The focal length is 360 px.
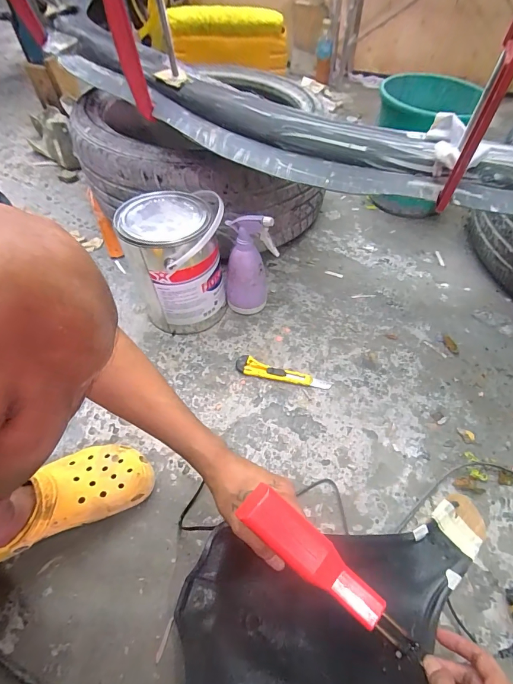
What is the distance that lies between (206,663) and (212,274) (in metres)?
0.57

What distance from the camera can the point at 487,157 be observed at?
1.665 ft

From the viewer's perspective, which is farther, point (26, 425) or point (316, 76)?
point (316, 76)

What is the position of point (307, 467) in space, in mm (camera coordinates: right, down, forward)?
(85, 204, 557)

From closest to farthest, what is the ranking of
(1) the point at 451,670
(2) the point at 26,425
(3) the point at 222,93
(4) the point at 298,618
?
(2) the point at 26,425
(1) the point at 451,670
(4) the point at 298,618
(3) the point at 222,93

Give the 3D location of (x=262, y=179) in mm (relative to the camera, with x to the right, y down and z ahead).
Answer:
(19, -317, 746)

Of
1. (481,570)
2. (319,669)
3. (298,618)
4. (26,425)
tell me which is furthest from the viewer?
(481,570)

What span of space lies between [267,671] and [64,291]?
1.445 feet

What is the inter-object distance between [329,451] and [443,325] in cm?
39.3

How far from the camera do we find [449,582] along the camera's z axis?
354 mm

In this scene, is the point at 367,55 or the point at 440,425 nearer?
the point at 440,425

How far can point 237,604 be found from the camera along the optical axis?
1.427ft

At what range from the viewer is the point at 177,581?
0.47 metres

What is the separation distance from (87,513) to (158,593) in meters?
0.14

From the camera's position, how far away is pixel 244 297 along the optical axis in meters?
0.73

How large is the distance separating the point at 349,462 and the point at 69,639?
0.43 metres

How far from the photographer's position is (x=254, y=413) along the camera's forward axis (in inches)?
24.63

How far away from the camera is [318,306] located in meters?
0.80

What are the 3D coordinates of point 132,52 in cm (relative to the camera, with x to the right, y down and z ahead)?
(-17.9, -43.1, 60.7)

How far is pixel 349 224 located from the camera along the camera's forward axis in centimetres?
100.1

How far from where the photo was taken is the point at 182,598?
43.4 cm

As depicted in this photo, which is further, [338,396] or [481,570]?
[338,396]

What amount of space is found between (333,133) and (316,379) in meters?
0.40
